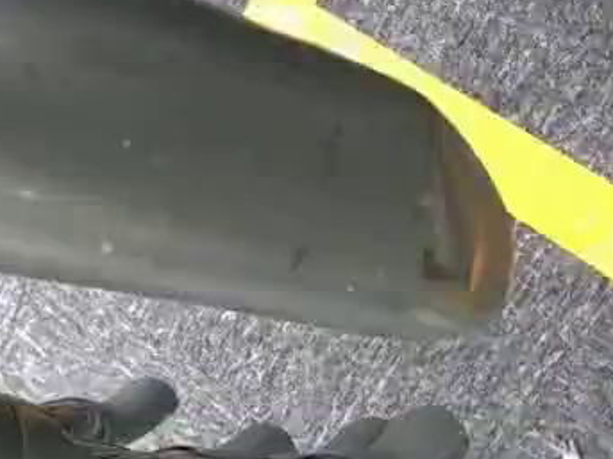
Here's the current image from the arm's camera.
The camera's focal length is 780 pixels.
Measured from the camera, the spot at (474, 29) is 25 inches away.
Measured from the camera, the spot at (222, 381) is 32 inches away.
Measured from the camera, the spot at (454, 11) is 25 inches away.
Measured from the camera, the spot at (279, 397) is 31 inches away.
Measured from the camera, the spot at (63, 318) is 36 inches away.
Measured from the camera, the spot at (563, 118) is 24 inches away.
